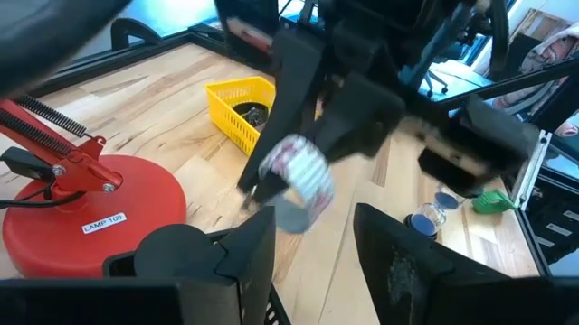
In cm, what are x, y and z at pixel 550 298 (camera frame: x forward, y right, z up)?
(3.6, 3.2, -1.6)

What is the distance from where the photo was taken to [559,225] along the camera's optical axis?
1.983 feet

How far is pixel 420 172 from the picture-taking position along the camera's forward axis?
20.14 inches

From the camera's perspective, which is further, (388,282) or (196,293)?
(388,282)

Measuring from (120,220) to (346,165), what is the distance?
12.69 inches

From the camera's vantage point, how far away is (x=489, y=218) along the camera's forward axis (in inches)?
18.41

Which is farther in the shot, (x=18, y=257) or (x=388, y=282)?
(x=18, y=257)

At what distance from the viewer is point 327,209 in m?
0.385

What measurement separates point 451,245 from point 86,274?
41.7cm

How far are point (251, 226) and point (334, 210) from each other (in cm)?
31.1

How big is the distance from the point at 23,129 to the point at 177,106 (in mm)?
269

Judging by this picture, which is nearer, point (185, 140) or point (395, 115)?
point (395, 115)

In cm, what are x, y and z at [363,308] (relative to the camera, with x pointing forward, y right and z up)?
(29.4, 7.2, -14.5)

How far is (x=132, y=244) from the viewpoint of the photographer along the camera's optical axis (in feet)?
0.828

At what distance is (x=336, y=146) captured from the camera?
0.148 metres

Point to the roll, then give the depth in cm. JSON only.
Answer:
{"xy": [296, 181], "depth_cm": 12.7}

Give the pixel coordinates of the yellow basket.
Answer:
[237,107]

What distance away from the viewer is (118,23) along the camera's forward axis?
0.558 meters

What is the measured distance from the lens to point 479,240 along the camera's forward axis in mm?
419
